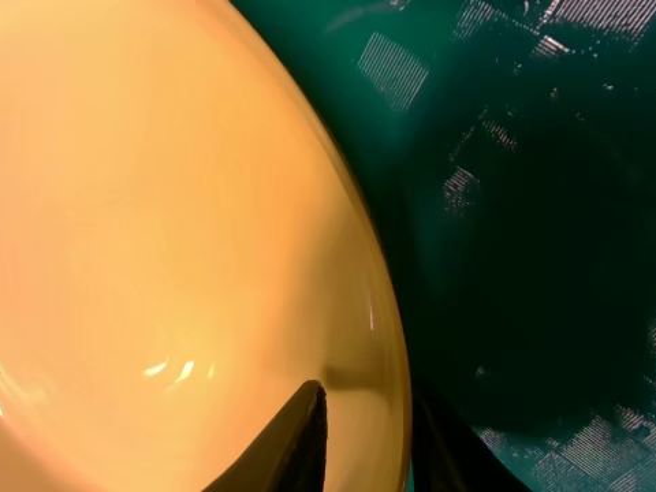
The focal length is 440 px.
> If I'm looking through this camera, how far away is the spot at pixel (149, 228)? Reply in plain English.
In camera coordinates, the spot at pixel (149, 228) has a depth of 0.114 m.
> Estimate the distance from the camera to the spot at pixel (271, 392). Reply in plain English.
From the viewpoint of this photo, the spot at pixel (271, 392) is 0.110 m away.
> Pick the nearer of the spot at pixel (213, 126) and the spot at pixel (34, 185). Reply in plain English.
Comparing the spot at pixel (213, 126) and the spot at pixel (34, 185), the smaller distance from the camera belongs to the spot at pixel (213, 126).
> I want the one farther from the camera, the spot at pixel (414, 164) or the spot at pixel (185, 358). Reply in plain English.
From the camera's viewpoint, the farther of the spot at pixel (414, 164) and the spot at pixel (185, 358) is the spot at pixel (185, 358).
